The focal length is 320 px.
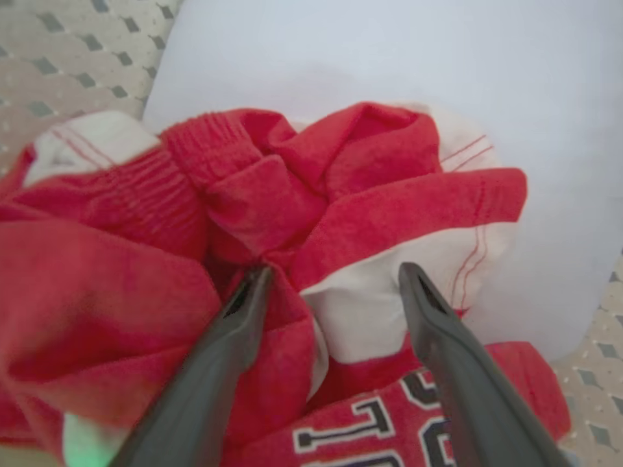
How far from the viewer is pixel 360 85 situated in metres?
0.136

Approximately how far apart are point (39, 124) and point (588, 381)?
0.701 ft

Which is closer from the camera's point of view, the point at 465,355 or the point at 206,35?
the point at 465,355

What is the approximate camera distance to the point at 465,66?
124 mm

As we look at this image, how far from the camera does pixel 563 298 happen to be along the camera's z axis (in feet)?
0.397

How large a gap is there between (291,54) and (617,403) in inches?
7.02

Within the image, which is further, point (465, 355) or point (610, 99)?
point (610, 99)

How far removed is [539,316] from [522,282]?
16 mm

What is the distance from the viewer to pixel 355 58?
135 mm

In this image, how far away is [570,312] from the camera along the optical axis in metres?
0.120

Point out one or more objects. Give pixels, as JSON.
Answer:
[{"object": "red fabric", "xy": [333, 200]}]

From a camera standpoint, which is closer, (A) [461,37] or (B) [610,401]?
(B) [610,401]

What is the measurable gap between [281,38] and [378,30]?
4.1cm

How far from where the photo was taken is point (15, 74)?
9.8cm

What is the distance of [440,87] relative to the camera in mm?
128

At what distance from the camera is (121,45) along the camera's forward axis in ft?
0.433

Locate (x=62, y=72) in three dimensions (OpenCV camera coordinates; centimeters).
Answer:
(-8.7, -5.6, 11.3)

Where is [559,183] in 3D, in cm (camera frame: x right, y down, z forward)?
(10.0, -2.0, 12.2)
